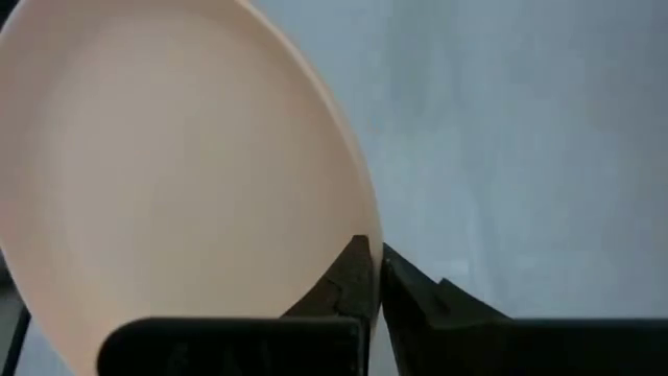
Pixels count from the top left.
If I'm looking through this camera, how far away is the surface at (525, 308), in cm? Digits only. 18.5
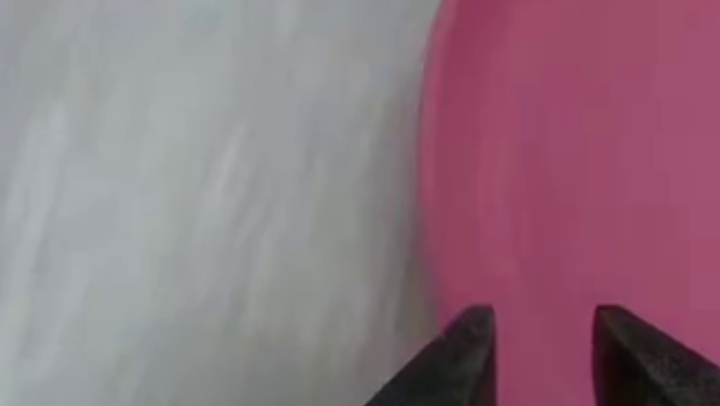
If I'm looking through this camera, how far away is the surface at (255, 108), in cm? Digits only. 14.4
